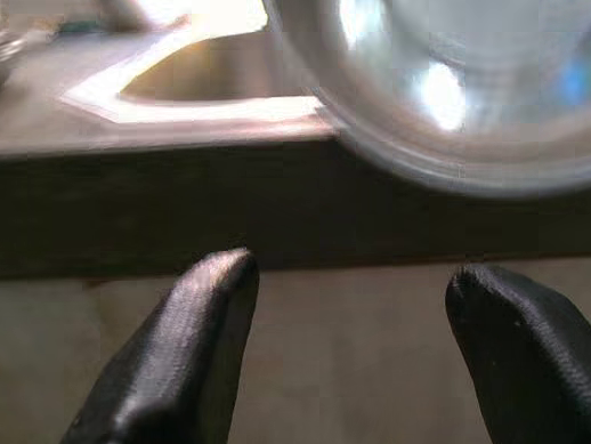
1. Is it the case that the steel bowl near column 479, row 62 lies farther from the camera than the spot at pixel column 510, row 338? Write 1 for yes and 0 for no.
1
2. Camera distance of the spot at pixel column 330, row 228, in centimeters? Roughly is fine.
Close to 25 cm.
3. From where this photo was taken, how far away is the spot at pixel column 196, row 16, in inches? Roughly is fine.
27 in or so.
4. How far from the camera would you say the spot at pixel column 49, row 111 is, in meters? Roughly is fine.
About 0.32 m.
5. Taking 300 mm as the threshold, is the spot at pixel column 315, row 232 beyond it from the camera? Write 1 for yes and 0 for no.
0
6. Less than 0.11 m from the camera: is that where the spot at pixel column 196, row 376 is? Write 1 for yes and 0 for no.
1
